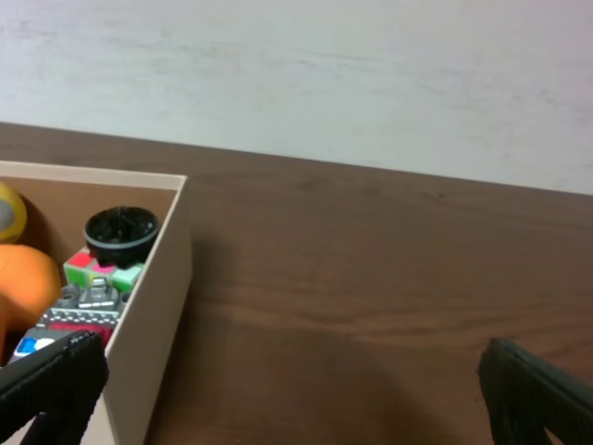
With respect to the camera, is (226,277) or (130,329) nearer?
(130,329)

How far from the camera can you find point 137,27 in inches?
20.97

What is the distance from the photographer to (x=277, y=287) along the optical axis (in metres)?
0.36

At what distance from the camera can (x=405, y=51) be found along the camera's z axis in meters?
0.53

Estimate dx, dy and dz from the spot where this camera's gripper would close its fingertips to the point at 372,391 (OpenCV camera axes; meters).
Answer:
(0.056, 0.085, 0.189)

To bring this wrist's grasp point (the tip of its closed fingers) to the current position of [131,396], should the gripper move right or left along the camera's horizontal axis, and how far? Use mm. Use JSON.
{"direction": "left", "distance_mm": 84}

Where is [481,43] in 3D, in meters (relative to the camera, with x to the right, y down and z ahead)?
(0.236, -0.229, 0.514)

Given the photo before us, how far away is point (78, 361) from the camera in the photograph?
0.09 m

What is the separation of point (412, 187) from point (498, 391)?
0.50 metres

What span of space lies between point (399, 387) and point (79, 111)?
23.19 inches

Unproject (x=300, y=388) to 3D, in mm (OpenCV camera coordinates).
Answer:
(3, 116, 279)

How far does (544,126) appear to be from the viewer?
56.5 cm

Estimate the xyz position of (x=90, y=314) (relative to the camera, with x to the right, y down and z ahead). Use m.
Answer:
(-0.126, 0.056, 0.242)

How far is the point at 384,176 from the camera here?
1.933 feet

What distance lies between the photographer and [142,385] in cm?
22.6

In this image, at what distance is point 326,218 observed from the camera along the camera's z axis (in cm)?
47.2

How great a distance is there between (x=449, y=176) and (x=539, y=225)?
148mm

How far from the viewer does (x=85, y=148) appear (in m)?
0.56

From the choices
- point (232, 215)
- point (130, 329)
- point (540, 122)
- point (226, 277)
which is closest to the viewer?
point (130, 329)

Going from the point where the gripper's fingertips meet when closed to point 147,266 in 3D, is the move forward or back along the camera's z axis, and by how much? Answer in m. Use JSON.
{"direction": "forward", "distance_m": 0.131}

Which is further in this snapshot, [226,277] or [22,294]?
[226,277]

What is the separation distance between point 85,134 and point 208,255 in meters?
0.36

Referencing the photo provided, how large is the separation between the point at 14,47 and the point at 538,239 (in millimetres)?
747

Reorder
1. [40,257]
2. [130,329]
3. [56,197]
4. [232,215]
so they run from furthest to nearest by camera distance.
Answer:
1. [232,215]
2. [56,197]
3. [40,257]
4. [130,329]

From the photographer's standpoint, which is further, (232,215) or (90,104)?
(90,104)

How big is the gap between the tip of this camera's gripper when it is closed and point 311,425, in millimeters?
189

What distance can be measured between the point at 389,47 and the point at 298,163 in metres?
0.20
